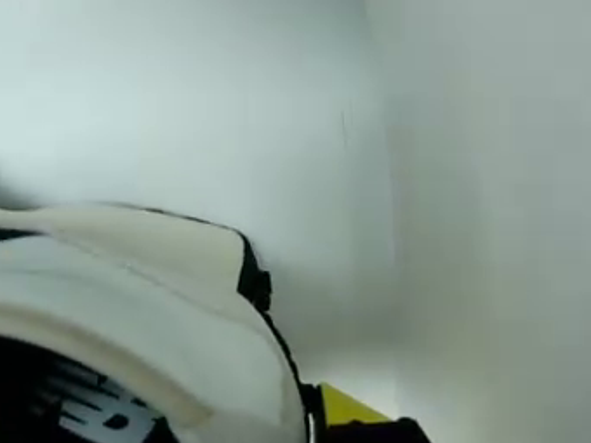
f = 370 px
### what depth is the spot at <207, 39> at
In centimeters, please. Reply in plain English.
Looking through the camera, the spot at <207, 39> is about 13.3 cm away.

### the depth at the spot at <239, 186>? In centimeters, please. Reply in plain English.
The depth of the spot at <239, 186> is 14.1 cm.

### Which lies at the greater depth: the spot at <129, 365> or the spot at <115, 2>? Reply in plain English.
Seen from the camera, of the spot at <129, 365> and the spot at <115, 2> the further one is the spot at <115, 2>.

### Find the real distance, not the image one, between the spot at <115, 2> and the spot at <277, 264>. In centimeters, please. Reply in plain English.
The distance of the spot at <115, 2> from the spot at <277, 264> is about 13.9 cm.

